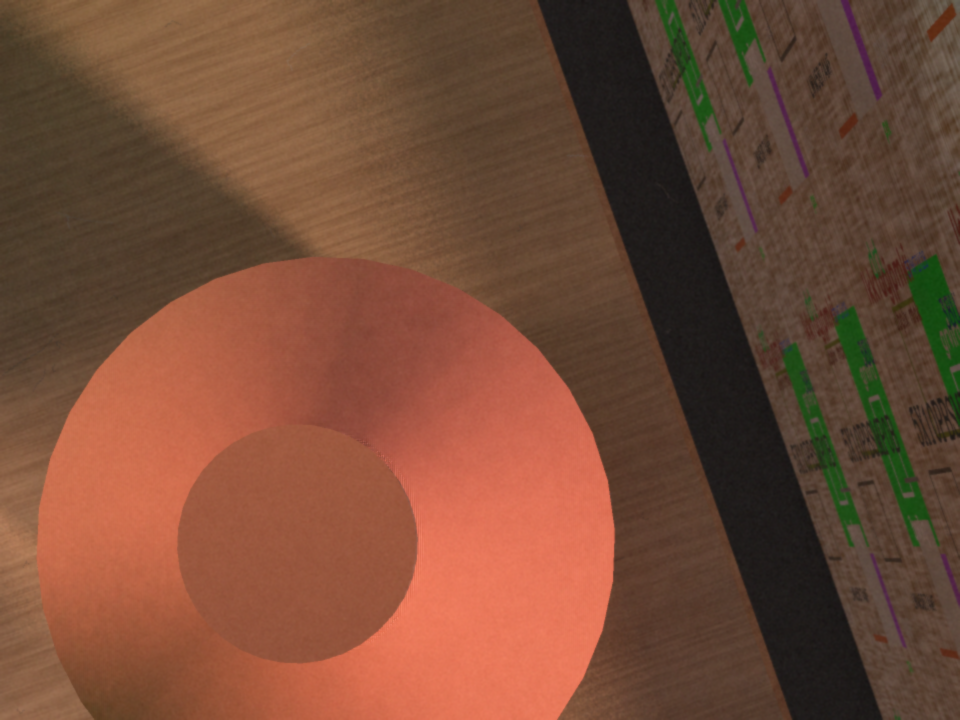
What distance is there between the point at (211, 392) and the bottle @ (322, 512)? I need it in meters.
0.051 m.

How far is the bottle @ (322, 512) from where the picture was taken? I need it in meters.
0.371 m.

Which would the camera see as farther away: the point at (618, 10) or the point at (253, 348)?
The point at (618, 10).

What's the camera depth reading for the point at (326, 576)? I need it in meters.
0.370 m.

Distance of the point at (253, 348) relative to the point at (240, 631)? I need it in meters.
0.065 m.

At what distance from the camera does the point at (195, 588) appear? I need it in meters.
0.370 m.

From where this photo was taken, how far away is the point at (211, 392)? I need it in meters.
0.416 m.

How far away from the viewer does the point at (440, 675) sit? I need it in meters.
0.413 m.

